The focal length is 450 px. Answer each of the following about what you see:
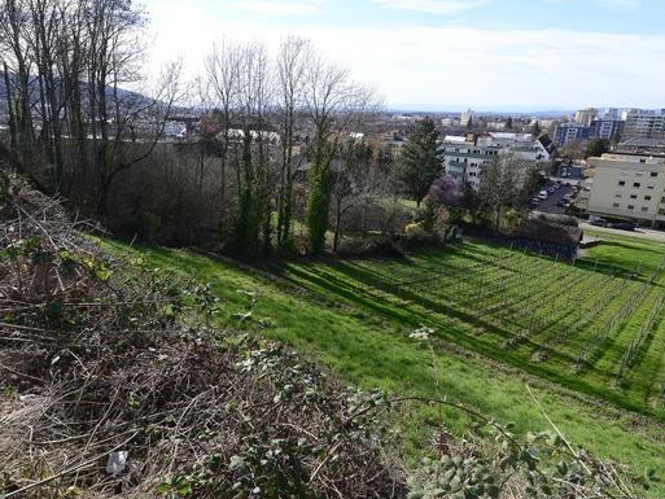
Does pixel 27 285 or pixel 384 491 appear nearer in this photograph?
pixel 384 491

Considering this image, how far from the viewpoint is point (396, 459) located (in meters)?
2.87

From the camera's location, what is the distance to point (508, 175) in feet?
111

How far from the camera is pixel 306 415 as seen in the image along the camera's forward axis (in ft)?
8.85

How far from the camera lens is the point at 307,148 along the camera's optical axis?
23652mm

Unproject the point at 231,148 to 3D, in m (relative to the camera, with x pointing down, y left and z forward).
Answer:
(-4.74, 4.75, 20.70)

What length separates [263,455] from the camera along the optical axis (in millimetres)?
2235

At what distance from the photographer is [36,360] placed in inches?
122

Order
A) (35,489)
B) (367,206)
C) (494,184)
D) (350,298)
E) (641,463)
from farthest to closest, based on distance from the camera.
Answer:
(494,184), (367,206), (350,298), (641,463), (35,489)

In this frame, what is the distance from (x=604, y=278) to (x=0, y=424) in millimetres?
29600

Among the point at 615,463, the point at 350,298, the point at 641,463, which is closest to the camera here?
the point at 615,463

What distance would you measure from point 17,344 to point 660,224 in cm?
5507

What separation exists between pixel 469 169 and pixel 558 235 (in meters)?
25.8

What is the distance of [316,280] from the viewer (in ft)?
60.0

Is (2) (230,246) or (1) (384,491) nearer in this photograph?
(1) (384,491)

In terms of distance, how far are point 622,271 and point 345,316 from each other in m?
22.7

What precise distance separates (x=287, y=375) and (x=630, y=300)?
24.7m

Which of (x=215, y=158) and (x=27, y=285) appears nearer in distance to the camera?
(x=27, y=285)

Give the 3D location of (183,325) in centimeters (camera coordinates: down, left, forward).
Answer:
(62, 122, 360)

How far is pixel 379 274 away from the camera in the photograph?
21474mm

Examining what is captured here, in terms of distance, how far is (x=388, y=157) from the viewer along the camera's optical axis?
4518 cm

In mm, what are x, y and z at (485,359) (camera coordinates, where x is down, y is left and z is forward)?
(3097, -4287, 12919)

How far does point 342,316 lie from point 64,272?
9960 mm
